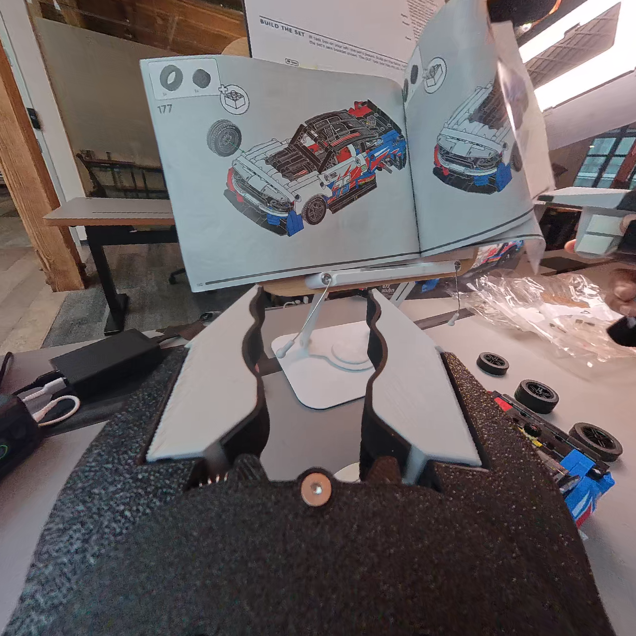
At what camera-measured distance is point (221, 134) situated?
228mm

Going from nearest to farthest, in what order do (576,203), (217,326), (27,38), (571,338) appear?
(217,326)
(576,203)
(571,338)
(27,38)

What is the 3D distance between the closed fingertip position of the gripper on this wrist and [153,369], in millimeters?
324

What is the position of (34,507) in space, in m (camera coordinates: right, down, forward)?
(-0.231, 0.155, 0.217)

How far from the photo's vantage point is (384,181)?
28.9 centimetres

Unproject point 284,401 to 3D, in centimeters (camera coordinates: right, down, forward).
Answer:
(-4.3, 10.5, 33.6)

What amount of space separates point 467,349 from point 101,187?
378.7 cm

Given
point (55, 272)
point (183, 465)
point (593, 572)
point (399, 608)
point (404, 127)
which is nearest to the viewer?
point (399, 608)

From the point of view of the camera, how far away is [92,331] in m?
1.576

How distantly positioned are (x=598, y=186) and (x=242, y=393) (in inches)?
243.56

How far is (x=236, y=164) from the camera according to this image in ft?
0.766

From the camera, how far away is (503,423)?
0.069 metres

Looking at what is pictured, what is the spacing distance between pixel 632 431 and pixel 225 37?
173.92 inches

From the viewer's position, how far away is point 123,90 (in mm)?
2606

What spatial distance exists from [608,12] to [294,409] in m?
0.581

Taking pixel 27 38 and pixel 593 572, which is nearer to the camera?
pixel 593 572

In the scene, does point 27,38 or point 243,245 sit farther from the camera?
point 27,38

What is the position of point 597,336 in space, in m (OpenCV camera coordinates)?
(0.496, 0.033, 0.474)

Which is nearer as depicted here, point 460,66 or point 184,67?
point 184,67

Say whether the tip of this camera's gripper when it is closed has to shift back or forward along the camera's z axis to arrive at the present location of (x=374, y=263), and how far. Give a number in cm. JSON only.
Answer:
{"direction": "forward", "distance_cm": 13.8}

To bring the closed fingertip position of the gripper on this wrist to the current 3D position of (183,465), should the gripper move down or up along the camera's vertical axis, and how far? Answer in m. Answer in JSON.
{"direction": "down", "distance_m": 0.047}

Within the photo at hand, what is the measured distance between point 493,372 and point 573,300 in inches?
12.82

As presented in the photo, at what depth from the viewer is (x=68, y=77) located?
94.29 inches

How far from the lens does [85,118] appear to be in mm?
2558

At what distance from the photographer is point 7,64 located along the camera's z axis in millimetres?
1477

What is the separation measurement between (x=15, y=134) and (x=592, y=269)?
285.2 centimetres

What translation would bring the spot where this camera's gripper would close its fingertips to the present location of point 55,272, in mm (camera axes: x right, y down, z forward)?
(-1848, -309, 1726)
